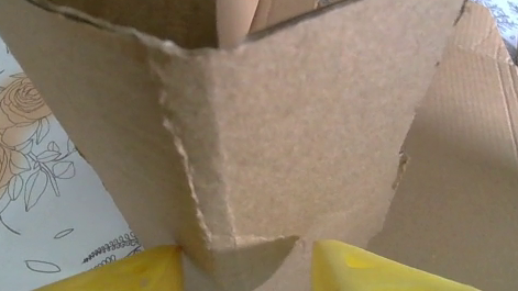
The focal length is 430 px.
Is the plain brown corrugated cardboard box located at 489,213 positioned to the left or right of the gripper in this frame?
right

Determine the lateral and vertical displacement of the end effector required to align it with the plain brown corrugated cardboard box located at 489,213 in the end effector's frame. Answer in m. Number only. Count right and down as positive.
0.123, 0.069

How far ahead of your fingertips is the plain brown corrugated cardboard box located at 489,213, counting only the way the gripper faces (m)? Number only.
0.099

